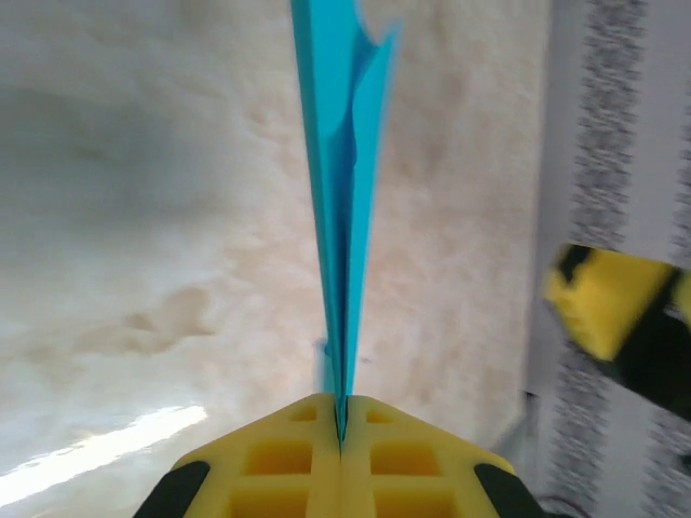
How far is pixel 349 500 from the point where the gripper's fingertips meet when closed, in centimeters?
3.7

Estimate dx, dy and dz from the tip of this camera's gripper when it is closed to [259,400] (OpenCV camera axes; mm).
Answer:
(-45, 44, 145)

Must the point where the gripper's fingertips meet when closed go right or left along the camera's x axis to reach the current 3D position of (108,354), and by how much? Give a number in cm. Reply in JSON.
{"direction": "left", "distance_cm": 9.4}

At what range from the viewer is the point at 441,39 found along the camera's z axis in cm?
36.2

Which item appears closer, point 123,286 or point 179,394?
point 123,286

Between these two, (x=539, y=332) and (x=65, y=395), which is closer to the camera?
(x=65, y=395)

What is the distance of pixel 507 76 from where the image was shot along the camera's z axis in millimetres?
496

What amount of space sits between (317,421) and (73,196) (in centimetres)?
13.4

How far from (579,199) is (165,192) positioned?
0.666 meters

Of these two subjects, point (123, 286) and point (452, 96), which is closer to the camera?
point (123, 286)

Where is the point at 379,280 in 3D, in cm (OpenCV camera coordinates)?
(3.1, 1.3, 32.2)

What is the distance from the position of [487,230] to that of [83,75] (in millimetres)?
430

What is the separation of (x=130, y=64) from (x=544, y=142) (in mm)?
679

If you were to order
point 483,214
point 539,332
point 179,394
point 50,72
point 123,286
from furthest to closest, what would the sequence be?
point 539,332 > point 483,214 > point 179,394 > point 123,286 > point 50,72

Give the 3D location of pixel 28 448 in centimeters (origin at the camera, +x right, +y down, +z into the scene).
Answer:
(-11.2, 6.7, 15.2)

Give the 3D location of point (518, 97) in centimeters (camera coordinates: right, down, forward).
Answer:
(22.7, -20.8, 53.1)

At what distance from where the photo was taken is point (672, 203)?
0.594 m

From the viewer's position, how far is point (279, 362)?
0.248 m

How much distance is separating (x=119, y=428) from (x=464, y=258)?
35.8cm

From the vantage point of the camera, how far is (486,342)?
524 millimetres

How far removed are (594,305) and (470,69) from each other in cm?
29.4

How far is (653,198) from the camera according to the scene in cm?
60.6

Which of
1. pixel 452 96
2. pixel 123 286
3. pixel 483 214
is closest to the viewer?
pixel 123 286

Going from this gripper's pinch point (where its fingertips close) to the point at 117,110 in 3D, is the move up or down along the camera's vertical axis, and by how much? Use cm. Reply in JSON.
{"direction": "up", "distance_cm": 9.4}

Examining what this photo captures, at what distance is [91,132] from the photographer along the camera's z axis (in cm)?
15.8

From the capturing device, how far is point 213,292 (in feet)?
0.682

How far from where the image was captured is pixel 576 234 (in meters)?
0.671
